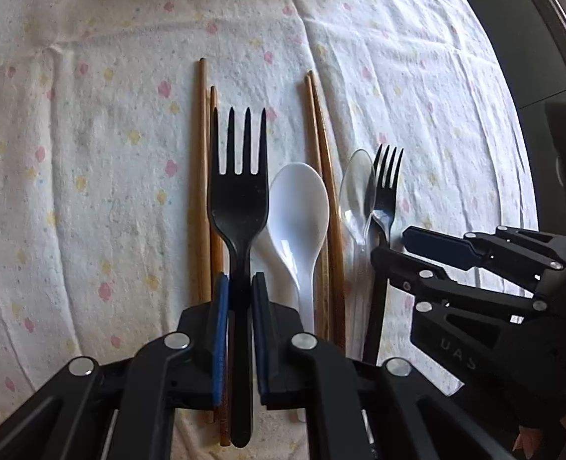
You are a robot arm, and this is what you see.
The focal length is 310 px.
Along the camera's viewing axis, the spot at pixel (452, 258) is 6.7 inches out.
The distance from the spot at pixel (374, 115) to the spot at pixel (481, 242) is 4.5 inches.
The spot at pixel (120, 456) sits 1.6 inches from the camera.
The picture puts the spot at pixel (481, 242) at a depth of 6.2 inches.
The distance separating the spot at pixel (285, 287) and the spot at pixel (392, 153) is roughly 4.7 inches.
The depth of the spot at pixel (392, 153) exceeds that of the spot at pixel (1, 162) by 3.1 inches.
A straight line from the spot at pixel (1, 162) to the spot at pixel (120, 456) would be 7.4 inches long.
